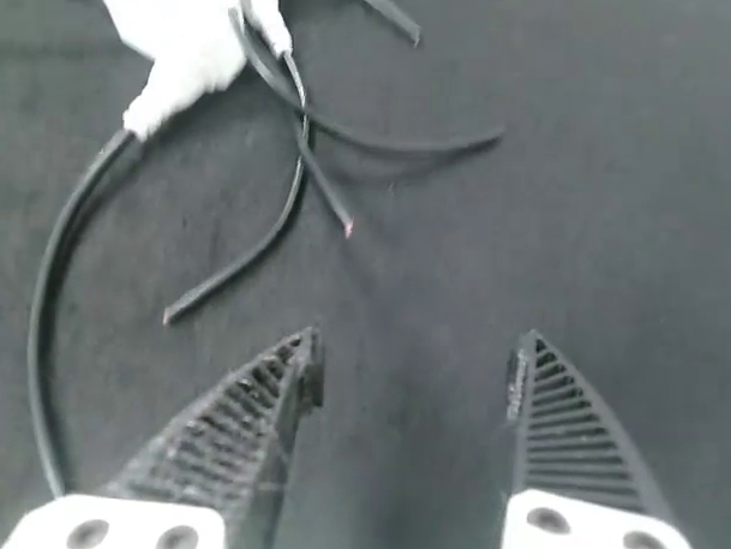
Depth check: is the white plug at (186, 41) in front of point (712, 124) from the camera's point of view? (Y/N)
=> Y.
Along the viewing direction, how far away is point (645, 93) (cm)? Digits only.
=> 22.0
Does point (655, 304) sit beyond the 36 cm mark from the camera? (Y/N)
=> N.
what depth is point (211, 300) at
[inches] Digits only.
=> 6.7
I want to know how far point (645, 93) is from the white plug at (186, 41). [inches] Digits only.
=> 7.0
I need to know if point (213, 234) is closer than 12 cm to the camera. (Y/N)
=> N.
